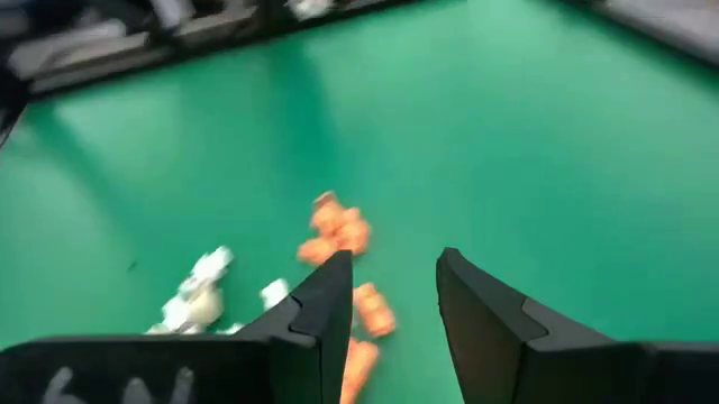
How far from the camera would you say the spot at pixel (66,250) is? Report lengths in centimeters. 30.3
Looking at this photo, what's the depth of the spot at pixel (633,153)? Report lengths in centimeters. 31.4
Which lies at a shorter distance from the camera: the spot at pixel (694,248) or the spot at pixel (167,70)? spot at pixel (694,248)
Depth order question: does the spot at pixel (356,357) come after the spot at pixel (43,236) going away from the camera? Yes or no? no
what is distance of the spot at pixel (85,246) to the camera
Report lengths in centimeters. 30.5
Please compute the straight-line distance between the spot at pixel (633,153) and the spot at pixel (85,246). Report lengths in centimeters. 47.6
